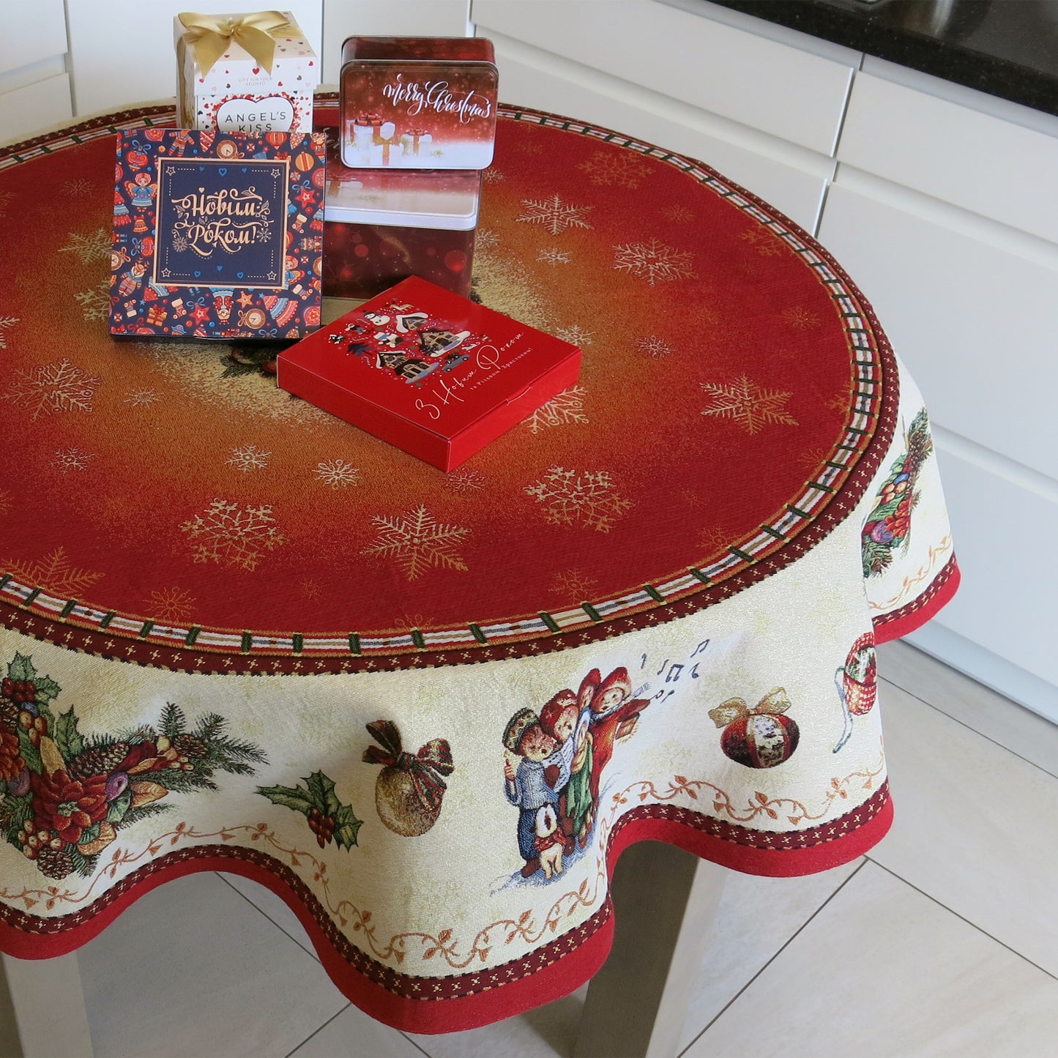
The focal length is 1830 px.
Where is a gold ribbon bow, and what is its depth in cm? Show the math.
Pixel: (228, 32)
Endpoints: (180, 38), (289, 24)
Size in pixels = √((289 − 180)² + (38 − 24)²) = 110 px
Actual size ≈ 11.3 cm
Depth = focal length × actual size / size in pixels = 1830 × 11.3 / 110 = 188.0 cm
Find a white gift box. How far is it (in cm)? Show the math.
Pixel: (244, 73)
Endpoints: (177, 58), (314, 88)
Size in pixels = √((314 − 177)² + (88 − 58)²) = 140 px
Actual size ≈ 14.5 cm
Depth = focal length × actual size / size in pixels = 1830 × 14.5 / 140 = 189.5 cm
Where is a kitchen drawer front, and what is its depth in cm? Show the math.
Pixel: (658, 128)
Endpoints: (496, 58), (820, 198)
Size in pixels = √((820 − 496)² + (198 − 58)²) = 353 px
Actual size ≈ 57.3 cm
Depth = focal length × actual size / size in pixels = 1830 × 57.3 / 353 = 297.1 cm
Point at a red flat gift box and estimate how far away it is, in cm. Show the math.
Pixel: (428, 370)
Endpoints: (276, 364), (575, 377)
Size in pixels = √((575 − 276)² + (377 − 364)²) = 299 px
Actual size ≈ 30.3 cm
Depth = focal length × actual size / size in pixels = 1830 × 30.3 / 299 = 185.4 cm
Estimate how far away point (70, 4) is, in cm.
296.6
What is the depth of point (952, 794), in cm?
276.3
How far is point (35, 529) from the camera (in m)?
1.696
